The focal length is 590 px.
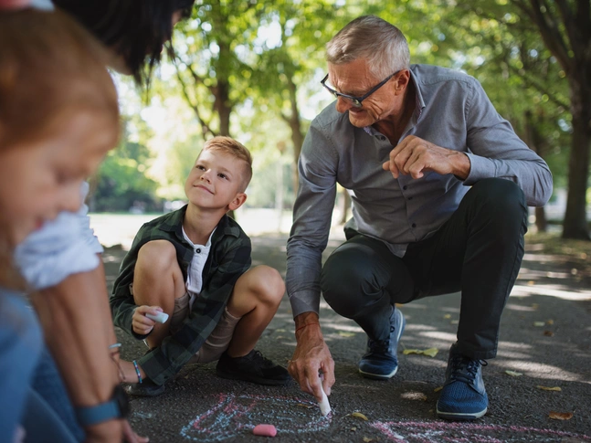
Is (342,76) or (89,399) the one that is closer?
(89,399)

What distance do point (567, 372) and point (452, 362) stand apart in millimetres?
980

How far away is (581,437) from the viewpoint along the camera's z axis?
216cm

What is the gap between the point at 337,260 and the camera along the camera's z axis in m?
2.84

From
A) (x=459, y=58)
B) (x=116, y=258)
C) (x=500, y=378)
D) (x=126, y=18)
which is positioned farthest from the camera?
(x=459, y=58)

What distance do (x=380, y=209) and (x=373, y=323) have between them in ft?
2.04

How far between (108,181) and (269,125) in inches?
1019

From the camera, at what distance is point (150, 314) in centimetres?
220

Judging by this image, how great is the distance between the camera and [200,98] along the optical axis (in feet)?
51.0

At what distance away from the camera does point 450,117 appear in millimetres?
2922

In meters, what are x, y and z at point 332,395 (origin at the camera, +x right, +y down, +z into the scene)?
(0.16, 0.76, 2.58)

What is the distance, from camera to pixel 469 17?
51.4ft

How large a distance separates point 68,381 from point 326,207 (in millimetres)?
1803

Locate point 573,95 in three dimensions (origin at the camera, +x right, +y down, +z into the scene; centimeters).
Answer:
(572, -260, 1220)

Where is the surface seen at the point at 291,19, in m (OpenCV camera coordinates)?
(-0.08, -4.46, 13.06)

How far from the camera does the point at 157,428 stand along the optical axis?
210 centimetres

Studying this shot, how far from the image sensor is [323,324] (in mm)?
4309

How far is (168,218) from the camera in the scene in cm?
264

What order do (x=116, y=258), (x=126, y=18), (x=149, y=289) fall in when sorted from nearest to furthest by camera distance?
(x=126, y=18) → (x=149, y=289) → (x=116, y=258)

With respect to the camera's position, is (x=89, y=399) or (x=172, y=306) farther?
(x=172, y=306)

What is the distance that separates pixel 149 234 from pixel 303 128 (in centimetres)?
2034

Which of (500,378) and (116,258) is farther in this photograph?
(116,258)

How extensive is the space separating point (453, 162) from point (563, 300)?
3.82 m
